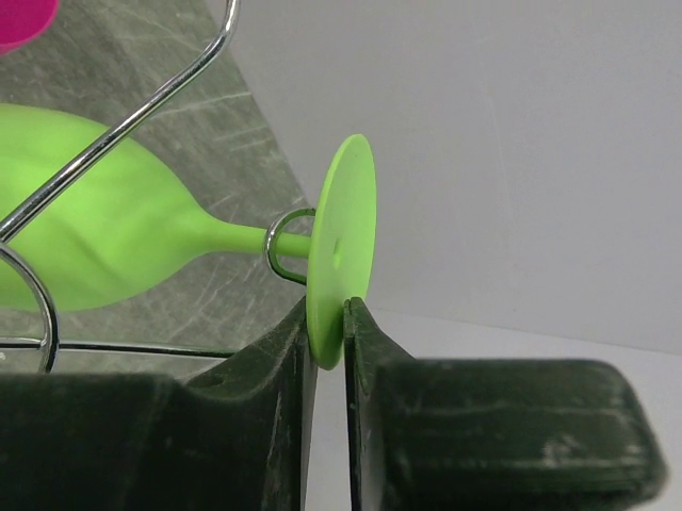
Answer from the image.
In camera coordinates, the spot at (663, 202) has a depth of 37.2 centimeters.
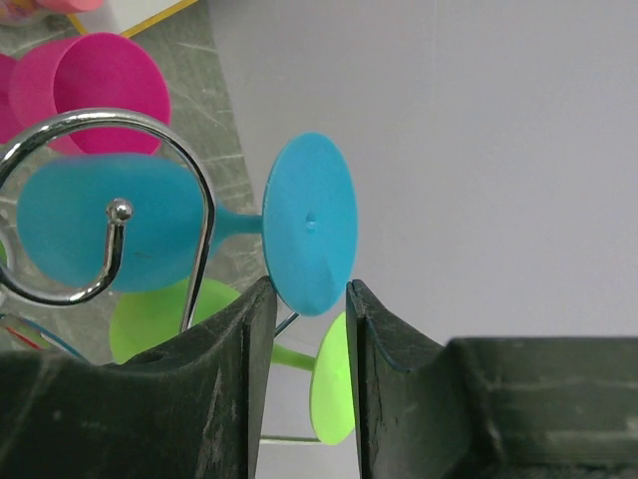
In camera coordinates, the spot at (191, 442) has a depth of 6.5 centimeters.
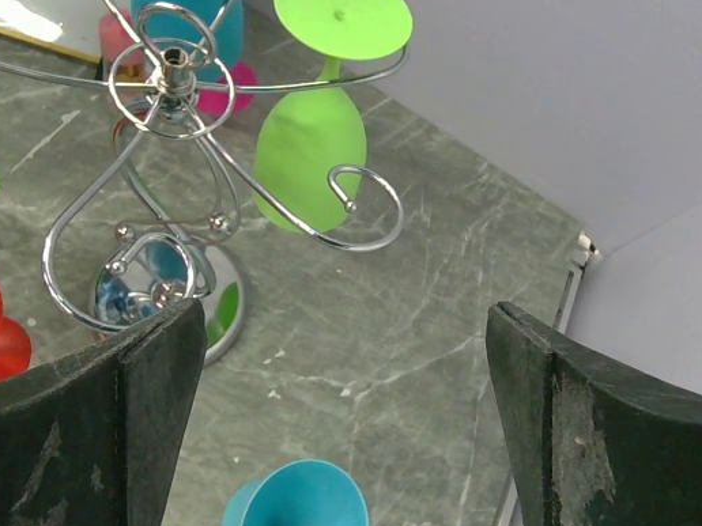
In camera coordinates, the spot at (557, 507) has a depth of 9.7 centimeters.
